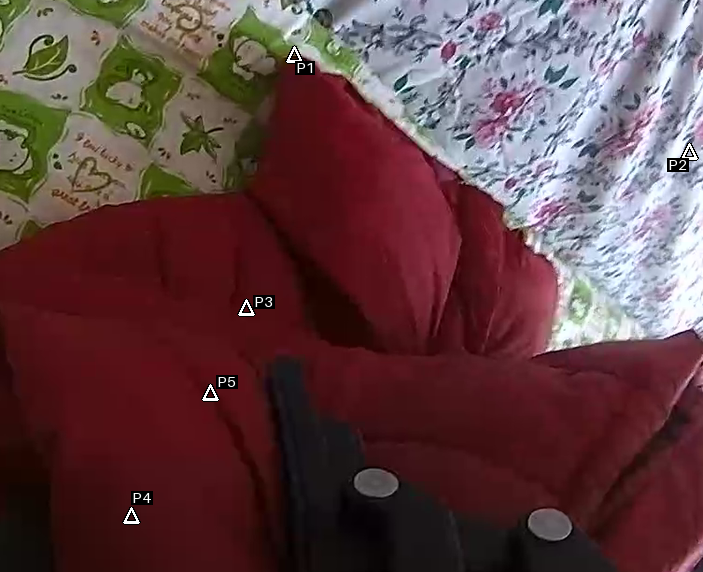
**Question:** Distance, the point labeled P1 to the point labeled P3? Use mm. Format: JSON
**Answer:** {"result_mm": 139}

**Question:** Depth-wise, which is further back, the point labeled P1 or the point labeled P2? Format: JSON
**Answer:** {"result": "point labeled P2"}

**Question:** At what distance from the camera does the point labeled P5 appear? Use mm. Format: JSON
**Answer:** {"result_mm": 102}

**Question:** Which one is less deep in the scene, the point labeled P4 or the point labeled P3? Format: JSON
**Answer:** {"result": "point labeled P4"}

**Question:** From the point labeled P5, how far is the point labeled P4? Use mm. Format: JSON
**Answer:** {"result_mm": 31}

